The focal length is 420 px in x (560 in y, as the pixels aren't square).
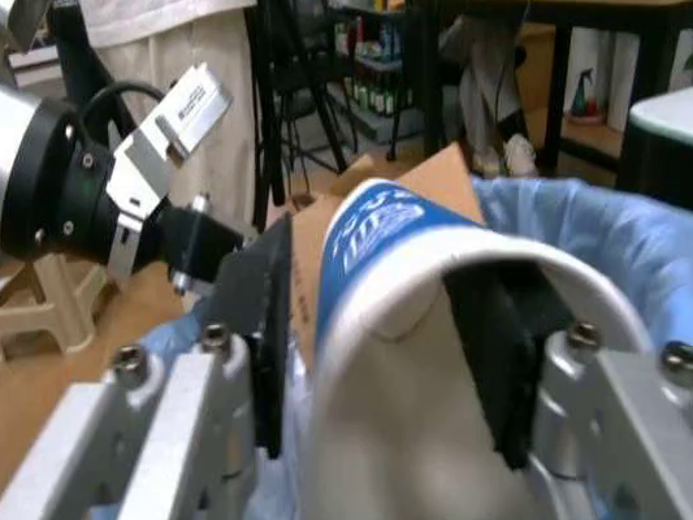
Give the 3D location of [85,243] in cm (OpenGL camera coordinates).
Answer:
(-17.1, 0.8, -26.2)

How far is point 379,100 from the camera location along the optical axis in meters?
2.664

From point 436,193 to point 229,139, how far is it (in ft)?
1.890

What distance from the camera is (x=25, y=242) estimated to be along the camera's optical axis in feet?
0.793

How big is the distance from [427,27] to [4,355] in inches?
75.81

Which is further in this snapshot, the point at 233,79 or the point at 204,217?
the point at 233,79

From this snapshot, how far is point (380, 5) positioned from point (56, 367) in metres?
2.193

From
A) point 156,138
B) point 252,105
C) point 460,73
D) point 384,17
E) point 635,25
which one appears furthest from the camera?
point 384,17

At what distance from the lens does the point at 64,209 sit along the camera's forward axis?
9.88 inches

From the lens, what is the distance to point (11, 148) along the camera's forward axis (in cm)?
22.4

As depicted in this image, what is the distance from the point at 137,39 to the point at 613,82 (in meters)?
2.455

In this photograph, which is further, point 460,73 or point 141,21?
point 460,73

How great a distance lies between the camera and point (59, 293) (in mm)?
1477

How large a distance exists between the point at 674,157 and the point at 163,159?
340 mm

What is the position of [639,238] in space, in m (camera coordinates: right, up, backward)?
(0.118, 0.007, -0.176)

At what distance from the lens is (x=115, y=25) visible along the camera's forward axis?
0.627 meters

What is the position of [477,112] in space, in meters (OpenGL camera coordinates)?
(0.548, 0.468, -1.788)

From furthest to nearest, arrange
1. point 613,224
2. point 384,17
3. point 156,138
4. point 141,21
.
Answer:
point 384,17
point 141,21
point 156,138
point 613,224

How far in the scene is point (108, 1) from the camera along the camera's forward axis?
617 millimetres

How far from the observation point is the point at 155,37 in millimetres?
640

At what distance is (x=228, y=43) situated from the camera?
68.8cm

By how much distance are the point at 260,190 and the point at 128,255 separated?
569 millimetres

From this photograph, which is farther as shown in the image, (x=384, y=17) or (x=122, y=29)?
(x=384, y=17)
